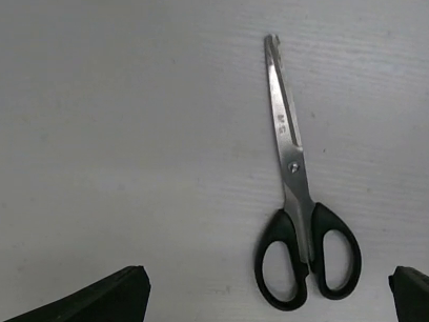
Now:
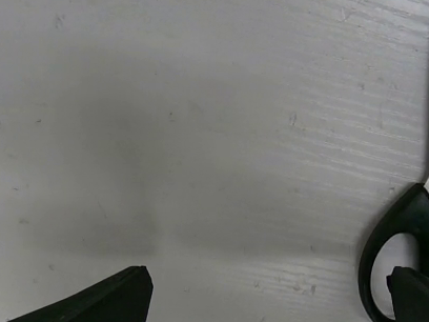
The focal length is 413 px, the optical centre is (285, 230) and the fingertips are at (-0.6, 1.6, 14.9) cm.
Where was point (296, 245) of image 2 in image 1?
[212, 260]
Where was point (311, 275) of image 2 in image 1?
[225, 279]
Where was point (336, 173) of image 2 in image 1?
[230, 209]
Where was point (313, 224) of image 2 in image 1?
[220, 244]
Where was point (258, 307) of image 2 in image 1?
[192, 308]
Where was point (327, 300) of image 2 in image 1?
[239, 296]
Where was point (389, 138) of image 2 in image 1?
[257, 184]
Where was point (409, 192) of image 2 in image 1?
[276, 215]
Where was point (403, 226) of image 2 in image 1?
[276, 237]
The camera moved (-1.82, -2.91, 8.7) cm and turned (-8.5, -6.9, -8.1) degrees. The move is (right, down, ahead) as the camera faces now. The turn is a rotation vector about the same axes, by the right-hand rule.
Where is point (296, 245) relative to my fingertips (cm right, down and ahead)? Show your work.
Match in image 1: (212, 260)
Lens distortion: small
With the camera's turn undone = (212, 260) rotated by (8.5, 6.9, 8.1) degrees = (263, 192)
Shift in y = 192 − 245 = -53 px
Pixels from centre = 192 − 230 = -38 px
Depth = (focal length × move down − pixels from centre × move ahead) / shift = (413 × (-2.91) − (-38) × 8.7) / (-53) = (-1201.83 − (-330.6)) / (-53) = -871.23 / (-53) = 16.4 cm
Right of the camera = (x − centre x) × depth / focal length = (296 − 285) × 16.4 / 413 = 0.4 cm
Down from the camera = (y − centre y) × depth / focal length = (245 − 230) × 16.4 / 413 = 0.6 cm
From the fingertips = (right, down, depth) − fingertips = (0.4, 0.6, 16.4) − (-0.6, 1.6, 14.9) = (1.0, -1.0, 1.5) cm
Between the fingers? no
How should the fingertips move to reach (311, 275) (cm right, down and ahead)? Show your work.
Match in image 1: (225, 279)
Lens distortion: small
With the camera's turn undone = (225, 279) rotated by (8.5, 6.9, 8.1) degrees = (273, 212)
Shift in y = 212 − 275 = -63 px
Pixels from centre = 212 − 230 = -18 px
Depth = (focal length × move down − pixels from centre × move ahead) / shift = (413 × (-2.91) − (-18) × 8.7) / (-63) = (-1201.83 − (-156.6)) / (-63) = -1045.23 / (-63) = 16.6 cm
Right of the camera = (x − centre x) × depth / focal length = (311 − 285) × 16.6 / 413 = 1.0 cm
Down from the camera = (y − centre y) × depth / focal length = (275 − 230) × 16.6 / 413 = 1.8 cm
From the fingertips = (right, down, depth) − fingertips = (1.0, 1.8, 16.6) − (-0.6, 1.6, 14.9) = (1.6, 0.2, 1.7) cm
Between the fingers? maybe
